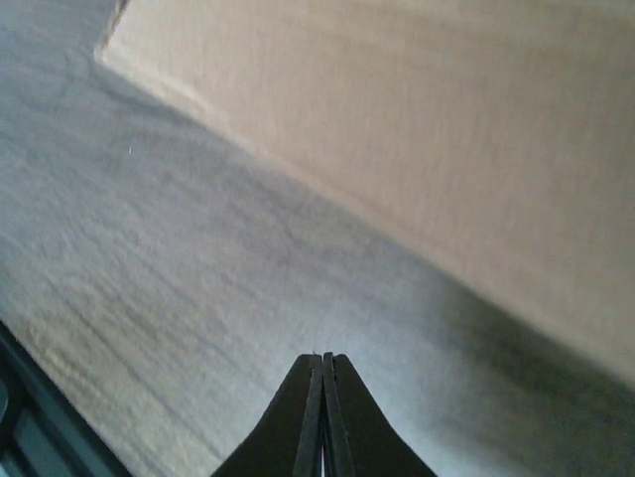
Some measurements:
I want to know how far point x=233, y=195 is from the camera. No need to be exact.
8 inches
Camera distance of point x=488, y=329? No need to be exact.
5 inches
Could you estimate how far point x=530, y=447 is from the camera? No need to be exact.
5 inches
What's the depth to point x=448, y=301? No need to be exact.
6 inches
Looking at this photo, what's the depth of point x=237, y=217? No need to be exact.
8 inches
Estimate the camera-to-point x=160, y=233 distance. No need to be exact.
9 inches
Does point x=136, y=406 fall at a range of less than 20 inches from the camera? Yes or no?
Yes
